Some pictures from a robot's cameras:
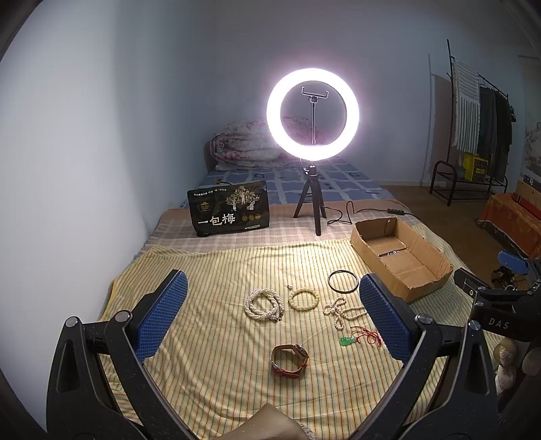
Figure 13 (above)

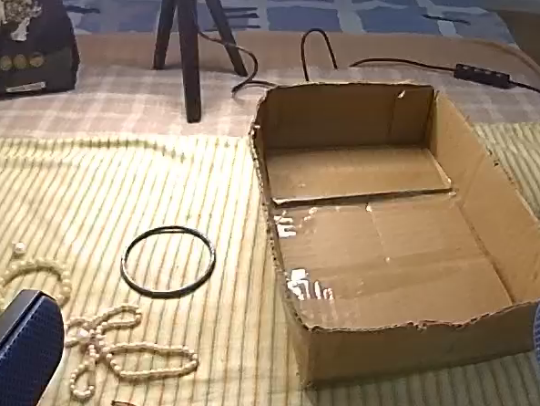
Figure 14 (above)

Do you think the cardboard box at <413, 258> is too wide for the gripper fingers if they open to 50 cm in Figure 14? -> No
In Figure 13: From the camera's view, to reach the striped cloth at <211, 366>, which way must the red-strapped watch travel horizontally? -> left
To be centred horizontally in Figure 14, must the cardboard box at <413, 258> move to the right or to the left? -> left
